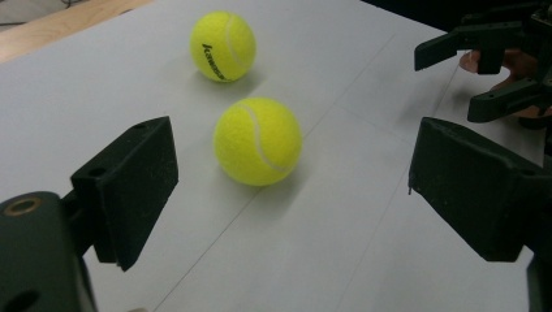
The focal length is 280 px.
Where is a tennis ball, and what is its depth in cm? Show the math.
Position in the image: (258, 142)
Endpoints: (214, 141), (301, 141)
Size in pixels = 301 - 214 = 87 px
Physical size ≈ 6.2 cm
Depth = focal length * physical size / size in pixels = 280 * 6.2 / 87 = 20.0 cm
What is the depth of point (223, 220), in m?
0.211
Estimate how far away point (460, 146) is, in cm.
7.6
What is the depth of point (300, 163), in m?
0.249
